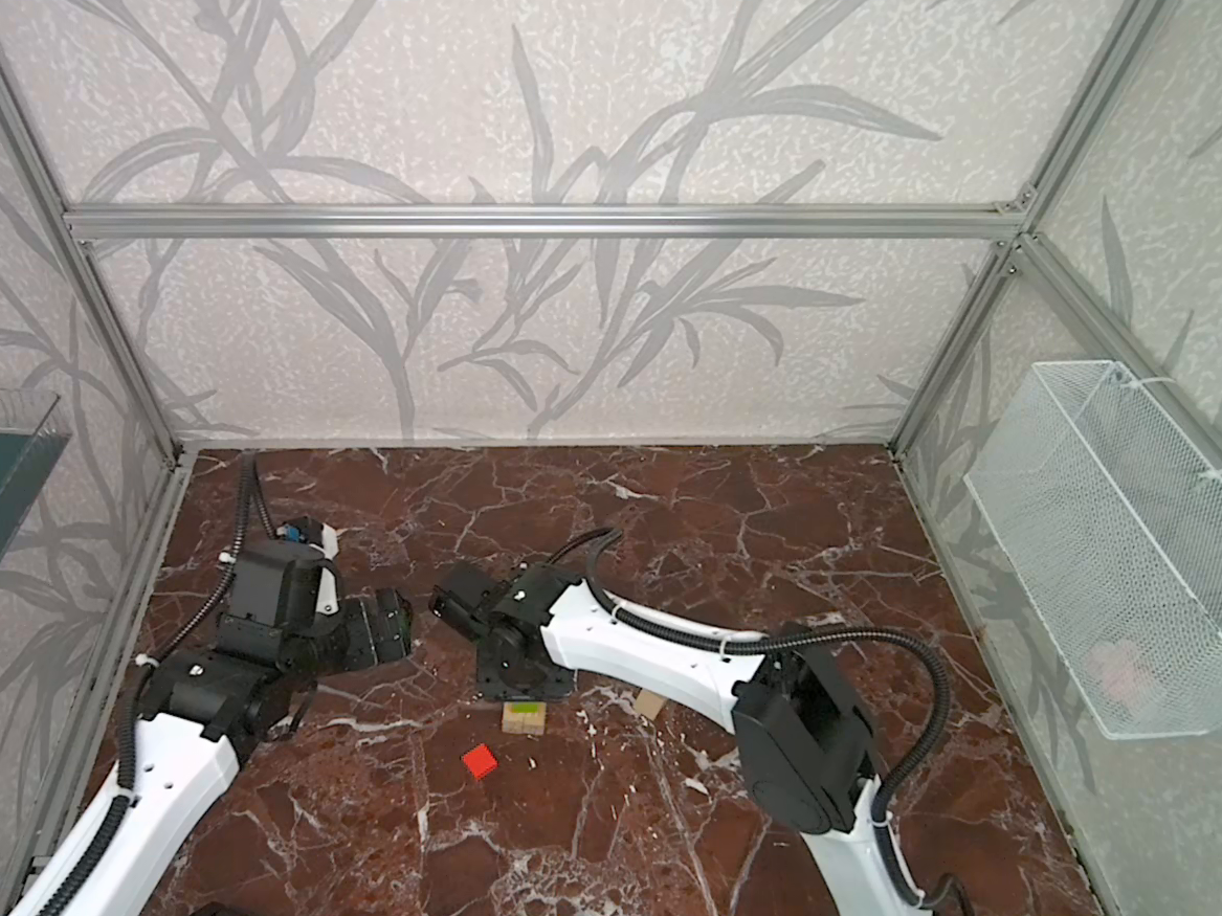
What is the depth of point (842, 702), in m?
0.55
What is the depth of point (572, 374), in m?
1.19
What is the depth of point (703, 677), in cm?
55.8
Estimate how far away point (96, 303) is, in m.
1.03
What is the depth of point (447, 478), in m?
1.20
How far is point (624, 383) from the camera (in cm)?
120.1
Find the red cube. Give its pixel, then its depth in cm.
(480, 759), 90.3 cm
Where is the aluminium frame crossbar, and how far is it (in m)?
(83, 222), 0.955 m
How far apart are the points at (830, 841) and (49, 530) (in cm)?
93.9
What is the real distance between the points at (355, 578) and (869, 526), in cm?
75.6
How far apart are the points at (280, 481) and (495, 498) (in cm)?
33.8
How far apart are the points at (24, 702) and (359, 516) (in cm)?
48.1
